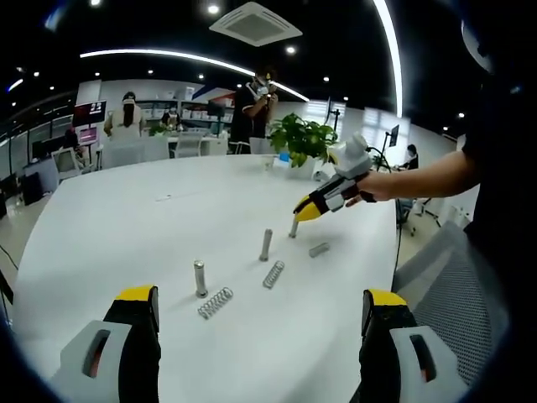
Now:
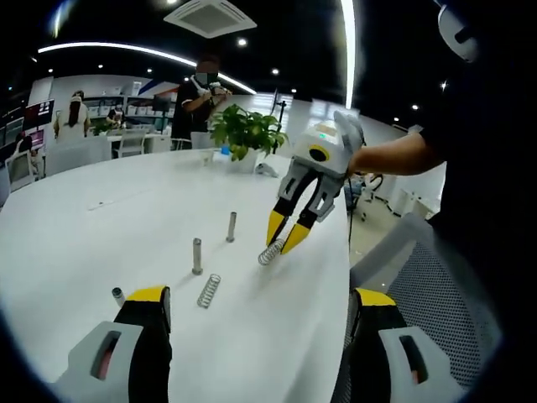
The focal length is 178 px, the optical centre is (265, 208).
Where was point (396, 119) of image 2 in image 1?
[445, 128]
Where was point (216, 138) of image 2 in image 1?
[276, 144]
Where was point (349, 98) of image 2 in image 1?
[399, 107]
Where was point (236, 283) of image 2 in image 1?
[295, 272]
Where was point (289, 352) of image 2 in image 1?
[333, 333]
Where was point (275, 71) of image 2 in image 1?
[326, 79]
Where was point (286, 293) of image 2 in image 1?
[337, 285]
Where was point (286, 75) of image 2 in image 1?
[336, 82]
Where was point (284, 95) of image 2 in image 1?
[336, 103]
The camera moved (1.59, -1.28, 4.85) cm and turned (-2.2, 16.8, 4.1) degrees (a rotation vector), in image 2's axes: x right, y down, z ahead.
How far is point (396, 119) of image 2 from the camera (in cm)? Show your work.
Match in image 1: (445, 128)
Lens distortion: too large to triangulate
Depth by eye ≈ 362.1 cm
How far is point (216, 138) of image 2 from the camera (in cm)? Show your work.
Match in image 1: (276, 144)
Lens distortion: too large to triangulate
Depth by eye ≈ 84.5 cm
